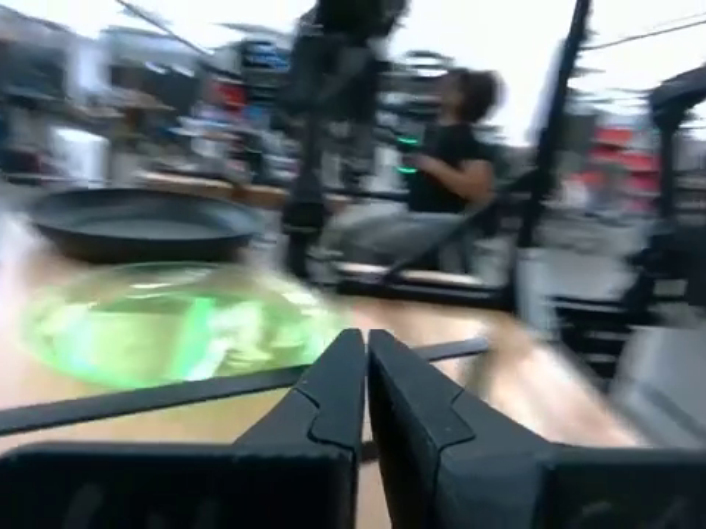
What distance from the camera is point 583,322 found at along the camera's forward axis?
88.4cm

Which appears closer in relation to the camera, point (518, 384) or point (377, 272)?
point (518, 384)

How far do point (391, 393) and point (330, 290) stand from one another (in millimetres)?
737

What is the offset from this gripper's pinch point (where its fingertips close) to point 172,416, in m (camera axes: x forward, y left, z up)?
(0.068, 0.073, -0.038)

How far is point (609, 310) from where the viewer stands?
88.6cm

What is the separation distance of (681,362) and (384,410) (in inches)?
176.15

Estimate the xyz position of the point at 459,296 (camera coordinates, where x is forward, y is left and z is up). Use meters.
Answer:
(0.853, -0.187, -0.056)

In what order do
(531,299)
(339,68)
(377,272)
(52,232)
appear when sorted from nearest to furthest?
(52,232) → (339,68) → (531,299) → (377,272)

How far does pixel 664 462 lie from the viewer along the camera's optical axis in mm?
36

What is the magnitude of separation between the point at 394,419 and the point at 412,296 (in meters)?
0.772

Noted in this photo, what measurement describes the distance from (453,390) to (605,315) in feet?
3.033

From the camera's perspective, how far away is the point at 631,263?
0.916m

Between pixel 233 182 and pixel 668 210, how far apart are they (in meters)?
1.598

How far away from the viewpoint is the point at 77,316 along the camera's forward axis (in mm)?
255

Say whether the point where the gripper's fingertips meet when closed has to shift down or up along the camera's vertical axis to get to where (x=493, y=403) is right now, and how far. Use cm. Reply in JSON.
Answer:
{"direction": "down", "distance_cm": 13.6}

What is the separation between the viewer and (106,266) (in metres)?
0.319

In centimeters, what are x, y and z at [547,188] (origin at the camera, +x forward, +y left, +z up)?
(79.9, -31.8, 12.4)

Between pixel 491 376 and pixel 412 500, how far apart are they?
1.859ft

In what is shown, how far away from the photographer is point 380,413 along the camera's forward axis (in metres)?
0.087

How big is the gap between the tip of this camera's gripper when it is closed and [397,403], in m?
0.035

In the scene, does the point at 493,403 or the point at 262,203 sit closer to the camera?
the point at 493,403

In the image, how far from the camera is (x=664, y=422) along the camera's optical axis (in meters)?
2.830

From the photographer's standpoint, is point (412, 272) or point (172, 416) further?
point (412, 272)

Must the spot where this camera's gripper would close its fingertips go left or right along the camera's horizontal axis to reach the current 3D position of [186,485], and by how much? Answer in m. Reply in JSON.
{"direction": "left", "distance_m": 0.016}

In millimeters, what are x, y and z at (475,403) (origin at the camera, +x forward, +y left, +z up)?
(71, -18, -20)

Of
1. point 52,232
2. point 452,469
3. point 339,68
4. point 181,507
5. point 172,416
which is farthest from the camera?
point 339,68

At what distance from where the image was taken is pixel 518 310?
83.8 cm
